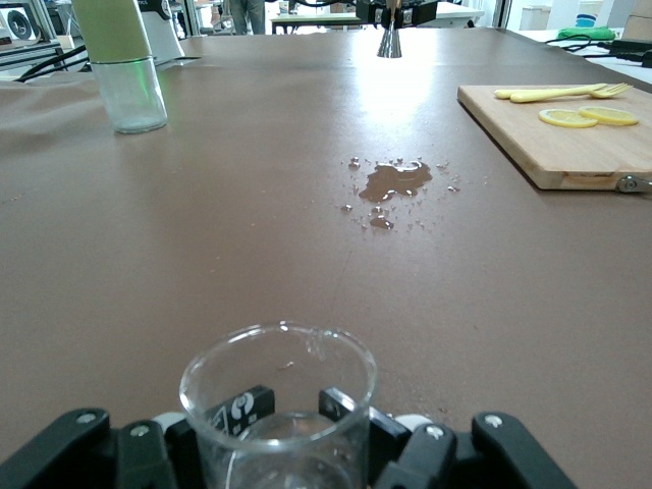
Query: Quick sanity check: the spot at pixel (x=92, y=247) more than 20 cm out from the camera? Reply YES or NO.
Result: YES
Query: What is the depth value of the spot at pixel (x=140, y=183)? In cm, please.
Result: 36.9 cm
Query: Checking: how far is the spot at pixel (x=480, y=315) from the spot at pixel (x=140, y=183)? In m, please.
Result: 0.319 m
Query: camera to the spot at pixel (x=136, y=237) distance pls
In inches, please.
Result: 11.3 in
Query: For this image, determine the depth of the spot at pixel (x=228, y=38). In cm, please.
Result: 145.8 cm
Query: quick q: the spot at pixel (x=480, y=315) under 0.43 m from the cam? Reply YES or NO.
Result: YES
